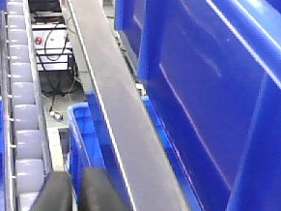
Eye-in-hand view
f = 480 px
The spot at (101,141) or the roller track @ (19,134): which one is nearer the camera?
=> The spot at (101,141)
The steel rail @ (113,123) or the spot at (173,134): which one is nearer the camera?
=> The steel rail @ (113,123)
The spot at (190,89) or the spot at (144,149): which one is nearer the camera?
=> The spot at (144,149)
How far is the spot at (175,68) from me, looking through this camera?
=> 399 mm
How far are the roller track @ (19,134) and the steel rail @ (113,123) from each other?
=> 118 mm
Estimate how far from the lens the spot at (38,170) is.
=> 386 mm
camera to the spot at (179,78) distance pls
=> 392 mm
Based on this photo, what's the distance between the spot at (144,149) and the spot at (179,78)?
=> 95 mm
